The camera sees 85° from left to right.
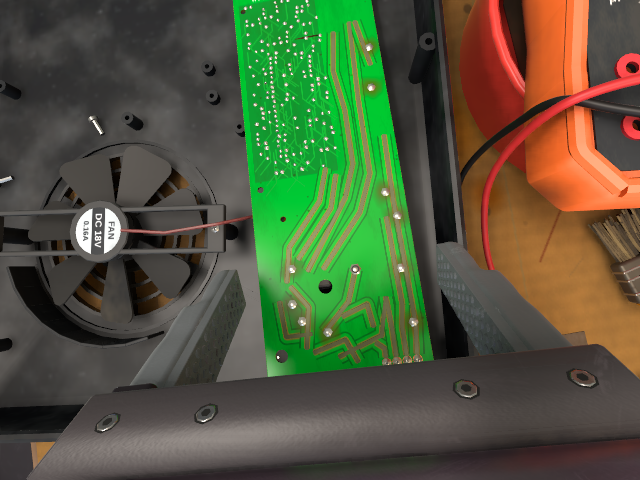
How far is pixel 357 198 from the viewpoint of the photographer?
0.18 m

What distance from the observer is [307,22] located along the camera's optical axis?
20.4cm

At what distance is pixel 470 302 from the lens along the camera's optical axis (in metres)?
0.12

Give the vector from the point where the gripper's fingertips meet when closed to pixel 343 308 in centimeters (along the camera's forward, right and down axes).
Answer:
(1.2, 0.4, 1.8)

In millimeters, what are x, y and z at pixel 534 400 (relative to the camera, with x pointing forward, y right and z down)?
(61, 37, 28)

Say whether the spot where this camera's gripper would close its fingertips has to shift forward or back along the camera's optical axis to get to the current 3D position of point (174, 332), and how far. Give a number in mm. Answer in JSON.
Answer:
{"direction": "back", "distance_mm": 43}

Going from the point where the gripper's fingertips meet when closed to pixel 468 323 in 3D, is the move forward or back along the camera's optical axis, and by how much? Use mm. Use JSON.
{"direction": "back", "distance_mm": 39}

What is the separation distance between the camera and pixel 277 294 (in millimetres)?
180

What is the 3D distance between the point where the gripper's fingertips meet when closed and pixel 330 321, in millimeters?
27

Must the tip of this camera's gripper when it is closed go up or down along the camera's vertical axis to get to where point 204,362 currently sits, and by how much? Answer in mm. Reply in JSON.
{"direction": "down", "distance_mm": 24}

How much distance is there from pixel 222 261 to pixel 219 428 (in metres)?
0.16

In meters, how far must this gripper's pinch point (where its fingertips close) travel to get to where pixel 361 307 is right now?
0.02

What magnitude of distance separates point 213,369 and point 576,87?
15.9 cm

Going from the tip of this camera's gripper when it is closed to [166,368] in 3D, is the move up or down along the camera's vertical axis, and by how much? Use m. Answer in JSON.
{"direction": "down", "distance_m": 0.021}

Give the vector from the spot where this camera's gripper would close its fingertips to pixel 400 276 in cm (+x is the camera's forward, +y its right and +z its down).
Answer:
(1.2, 3.3, 0.2)

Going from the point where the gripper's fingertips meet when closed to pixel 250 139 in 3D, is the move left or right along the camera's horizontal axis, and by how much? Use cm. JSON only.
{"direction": "left", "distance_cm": 4.7}

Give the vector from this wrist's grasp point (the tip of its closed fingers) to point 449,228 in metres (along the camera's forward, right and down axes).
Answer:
(0.019, 0.060, -0.023)

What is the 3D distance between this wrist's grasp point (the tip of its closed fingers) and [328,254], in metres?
0.02

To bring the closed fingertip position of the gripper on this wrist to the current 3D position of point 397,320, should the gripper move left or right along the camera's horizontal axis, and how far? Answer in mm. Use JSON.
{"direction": "right", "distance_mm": 30}

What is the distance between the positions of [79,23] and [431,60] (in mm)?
235
